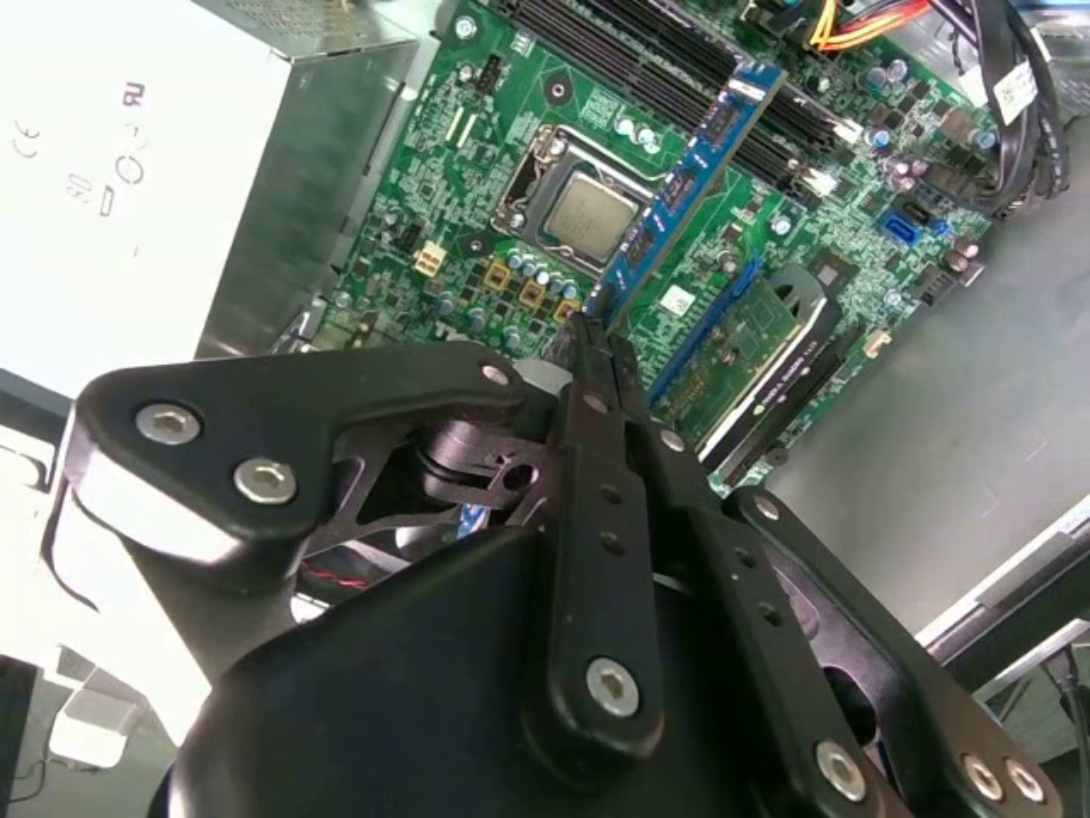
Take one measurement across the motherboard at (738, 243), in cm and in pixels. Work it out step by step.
Real span ≈ 25.1 cm
Edge pixels: (406, 129), (927, 308)
Span in the image = √((927 − 406)² + (308 − 129)²) = 551 px
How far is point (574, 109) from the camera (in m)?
0.279
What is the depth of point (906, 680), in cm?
9.4
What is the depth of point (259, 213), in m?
0.175
